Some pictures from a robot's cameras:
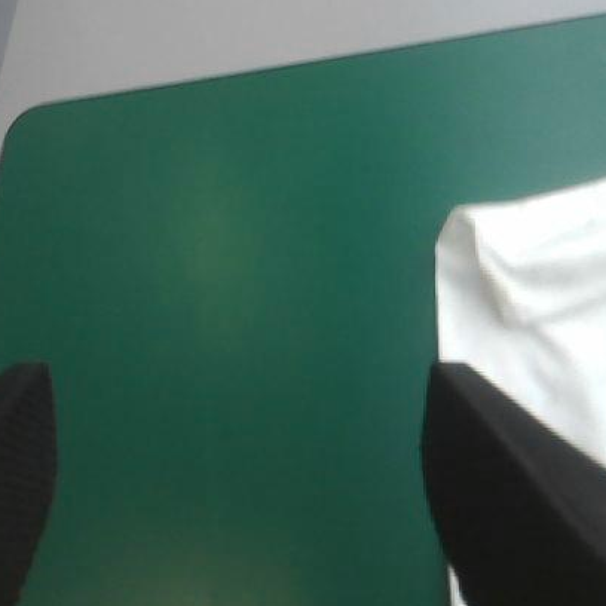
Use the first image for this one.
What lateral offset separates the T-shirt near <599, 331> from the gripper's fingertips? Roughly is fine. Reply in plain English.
183 mm to the right to line up with the T-shirt near <599, 331>.
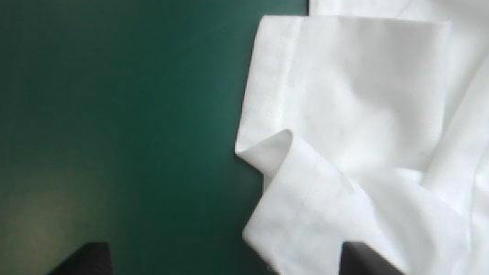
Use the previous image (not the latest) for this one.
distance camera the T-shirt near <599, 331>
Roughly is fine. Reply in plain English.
About 372 mm.
